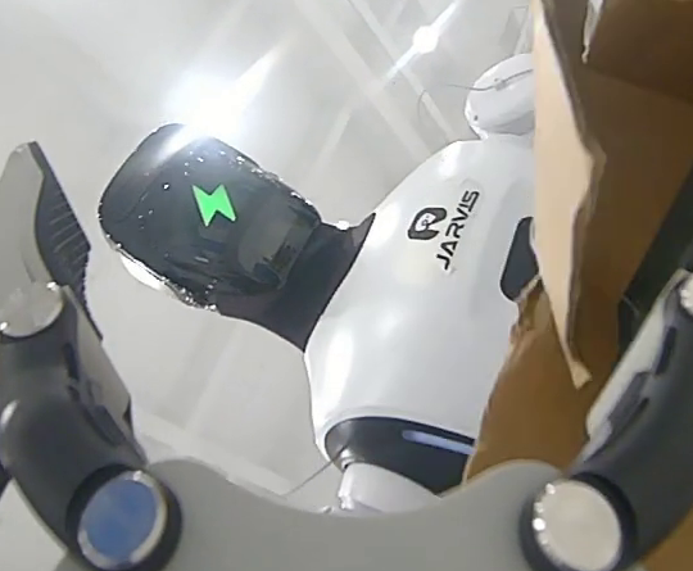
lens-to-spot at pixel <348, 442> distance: 50.6 centimetres
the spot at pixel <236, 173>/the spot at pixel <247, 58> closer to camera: the spot at pixel <236, 173>
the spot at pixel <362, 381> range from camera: 49.0 centimetres
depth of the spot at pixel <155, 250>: 61.3 centimetres
